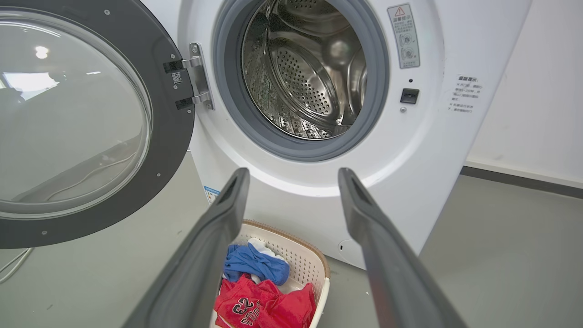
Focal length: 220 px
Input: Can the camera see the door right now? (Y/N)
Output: Y
